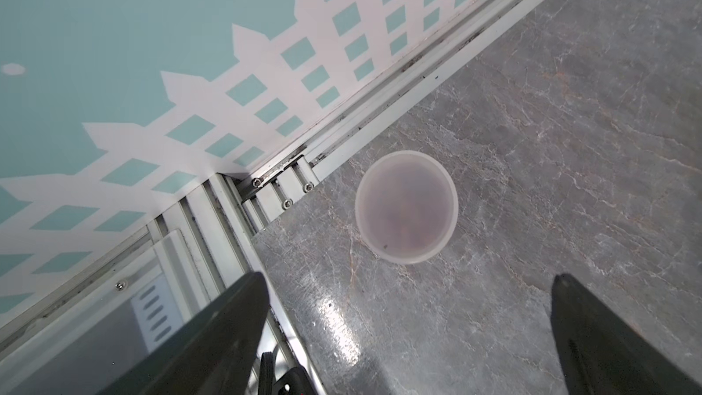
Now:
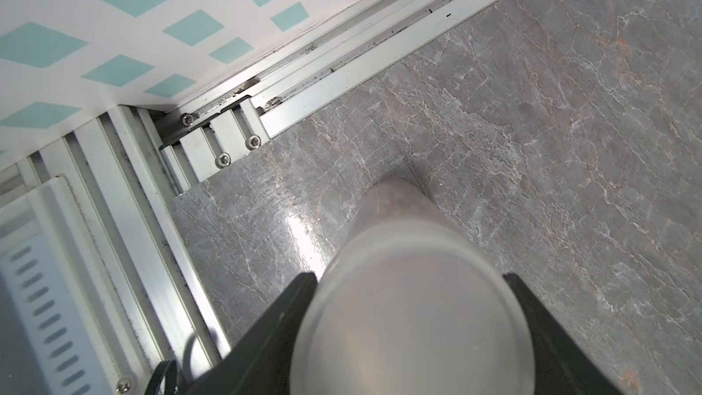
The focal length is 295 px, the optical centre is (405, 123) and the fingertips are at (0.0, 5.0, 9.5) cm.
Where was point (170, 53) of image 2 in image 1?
[255, 130]
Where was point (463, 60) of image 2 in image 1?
[451, 104]
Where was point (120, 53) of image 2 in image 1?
[229, 131]
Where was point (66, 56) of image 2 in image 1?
[202, 136]
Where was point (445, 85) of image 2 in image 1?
[441, 122]
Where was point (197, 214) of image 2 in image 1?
[273, 243]
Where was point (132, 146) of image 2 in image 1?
[226, 201]
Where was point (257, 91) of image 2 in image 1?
[307, 151]
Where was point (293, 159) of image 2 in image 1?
[339, 192]
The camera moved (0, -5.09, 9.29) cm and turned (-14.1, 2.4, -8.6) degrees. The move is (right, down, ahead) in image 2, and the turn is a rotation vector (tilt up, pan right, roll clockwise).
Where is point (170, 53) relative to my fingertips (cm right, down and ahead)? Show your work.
In image 1: (255, 130)
Lens distortion: small
With the camera's turn undone = (255, 130) rotated by (14.1, -2.4, 8.6) degrees = (240, 31)
Shift in x = 240 - 170 = 70 px
Pixels from centre = 240 - 405 = -165 px
Depth = (focal length × move right - pixels from centre × move ahead) / shift = (295 × 0 - (-165) × 9.29) / 70 = (0 - (-1532.85)) / 70 = 1532.85 / 70 = 21.9 cm
Right of the camera ≈ -17.5 cm
Down from the camera ≈ -4.9 cm
Offset = (right, down, depth) - fingertips = (-17.5, -4.9, 21.9) - (0.0, 5.0, 9.5) = (-17.5, -9.9, 12.4) cm
If I closed now, would that point be between the fingertips? no
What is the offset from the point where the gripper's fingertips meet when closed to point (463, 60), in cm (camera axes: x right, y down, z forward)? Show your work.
In image 1: (451, 104)
Lens distortion: small, but non-square pixels can throw off triangulation
Estimated depth ≈ 25.6 cm
Right of the camera ≈ 5.1 cm
Down from the camera ≈ -5.1 cm
Offset = (right, down, depth) - fingertips = (5.1, -5.1, 25.6) - (0.0, 5.0, 9.5) = (5.1, -10.1, 16.1) cm
If I closed now, would that point be between the fingertips? no
